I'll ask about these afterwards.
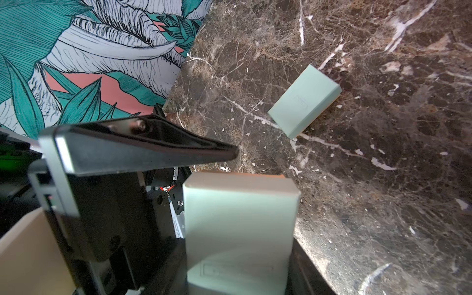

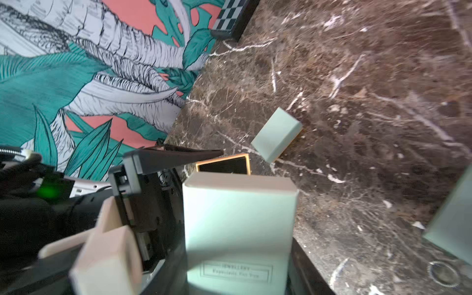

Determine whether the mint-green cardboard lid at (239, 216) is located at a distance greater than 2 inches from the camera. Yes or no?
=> Yes.
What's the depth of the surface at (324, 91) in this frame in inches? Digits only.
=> 10.8
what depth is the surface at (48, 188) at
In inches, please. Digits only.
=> 7.3
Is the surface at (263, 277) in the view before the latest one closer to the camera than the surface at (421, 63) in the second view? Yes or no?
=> Yes.
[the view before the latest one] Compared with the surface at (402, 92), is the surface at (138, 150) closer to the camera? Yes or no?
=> Yes.
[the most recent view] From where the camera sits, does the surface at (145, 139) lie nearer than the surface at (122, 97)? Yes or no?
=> No.
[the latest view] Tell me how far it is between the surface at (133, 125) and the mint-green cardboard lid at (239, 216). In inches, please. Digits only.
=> 27.0
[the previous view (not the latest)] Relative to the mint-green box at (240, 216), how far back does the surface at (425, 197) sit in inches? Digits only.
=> 3.1
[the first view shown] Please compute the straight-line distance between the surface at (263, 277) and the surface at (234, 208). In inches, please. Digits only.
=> 1.4
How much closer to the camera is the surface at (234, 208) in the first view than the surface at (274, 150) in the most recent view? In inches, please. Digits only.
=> 8.1
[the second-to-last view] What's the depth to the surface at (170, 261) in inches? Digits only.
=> 3.0
